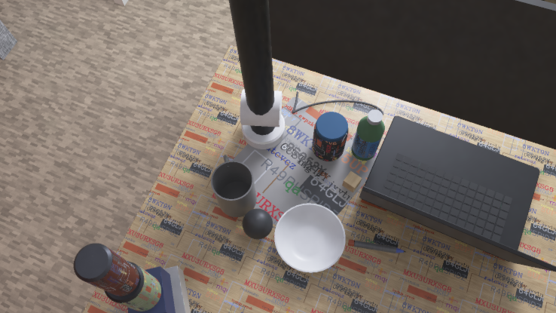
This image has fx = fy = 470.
How much distance lies between the surface at 526,259 and the laptop at 454,189, point to point, in inches? Leave out the unit.
=> 10.8
How much distance lies between the can at 105,269 and the cube at 352,182, point to point, in inches? Leave out the unit.
=> 23.6
How much distance lies between the surface at 148,263 and the surface at 32,97, point to point, in inches? Leave out the unit.
=> 49.7
How much distance lies between the jar at 330,136 and the surface at 331,230, point to point, in inches? Leave out the unit.
=> 8.1
How much distance lies between the surface at 202,84 and the surface at 258,200, point to point, in inches? Leave out the unit.
=> 38.7
The surface at 97,50 and the jar at 330,136: which is further from the camera?
=> surface at 97,50
